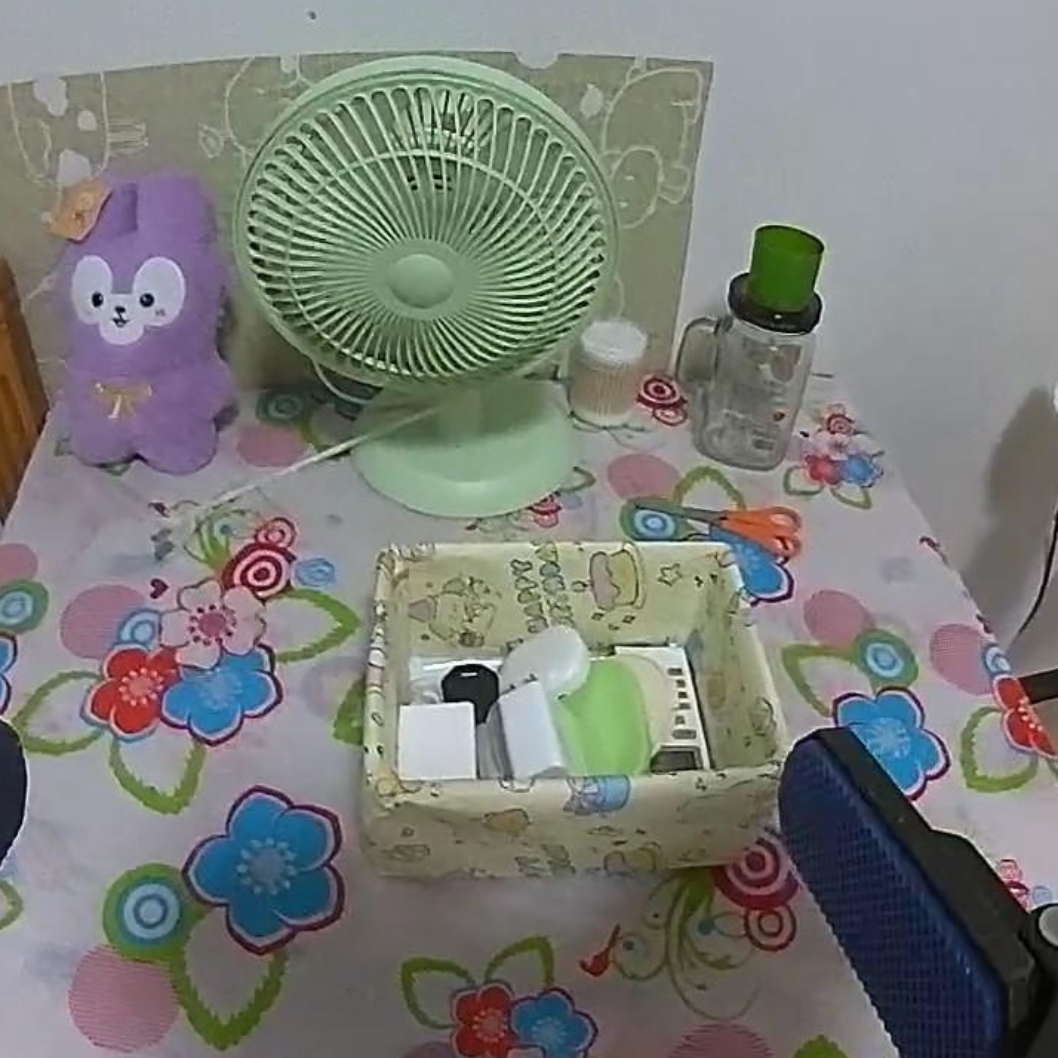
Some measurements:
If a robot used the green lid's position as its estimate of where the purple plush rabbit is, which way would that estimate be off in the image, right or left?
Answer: Right.
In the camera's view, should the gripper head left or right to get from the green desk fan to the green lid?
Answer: Right.
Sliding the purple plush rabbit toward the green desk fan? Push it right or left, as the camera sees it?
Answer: Right.
